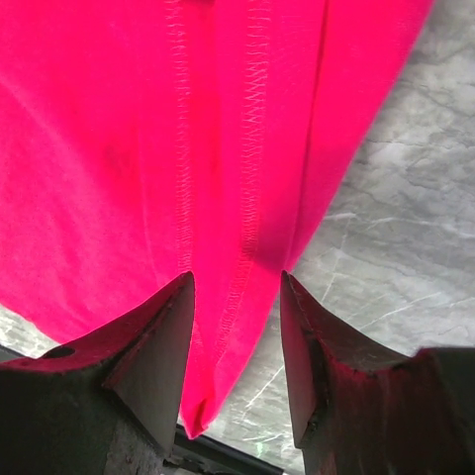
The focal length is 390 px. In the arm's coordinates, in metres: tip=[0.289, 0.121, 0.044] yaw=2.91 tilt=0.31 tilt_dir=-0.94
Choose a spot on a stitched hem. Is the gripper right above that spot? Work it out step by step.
Stitched hem: at (252, 199)
Going straight down, the gripper lands at: (248, 248)
Error right in the image ~ 0.002 m
Error up in the image ~ 0.025 m
Image right, in the arm's axes = (cos(yaw), sin(yaw)) = (cos(2.91), sin(2.91)) = (-0.973, 0.230)
Image up, in the arm's axes = (-sin(yaw), cos(yaw)) = (-0.230, -0.973)
Move = error right * image right + error up * image up = 0.002 * (-0.973, 0.230) + 0.025 * (-0.230, -0.973) = (-0.008, -0.024) m
Goal = tip + move = (0.289, 0.121) + (-0.008, -0.024) = (0.281, 0.097) m
Distance to move = sqrt((-0.008)**2 + (-0.024)**2) = 0.025 m
Lined up (within 0.02 m)? 0.025 >= 0.02, so no
